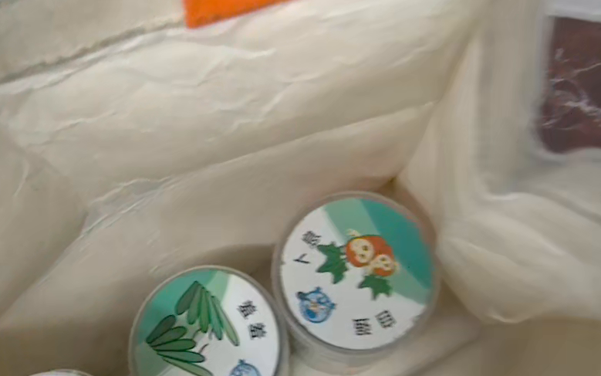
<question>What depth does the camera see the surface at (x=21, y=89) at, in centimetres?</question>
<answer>Roughly 17 centimetres.</answer>
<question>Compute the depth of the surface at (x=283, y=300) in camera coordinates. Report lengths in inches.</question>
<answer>It's 11 inches away.</answer>
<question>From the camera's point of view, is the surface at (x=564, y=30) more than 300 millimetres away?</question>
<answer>yes</answer>
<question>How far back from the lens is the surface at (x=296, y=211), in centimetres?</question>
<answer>That's 30 centimetres.</answer>
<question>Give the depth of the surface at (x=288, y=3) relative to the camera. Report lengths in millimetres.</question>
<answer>Close to 169 millimetres.</answer>
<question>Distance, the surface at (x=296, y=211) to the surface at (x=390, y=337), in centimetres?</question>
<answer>It comes to 8 centimetres.</answer>
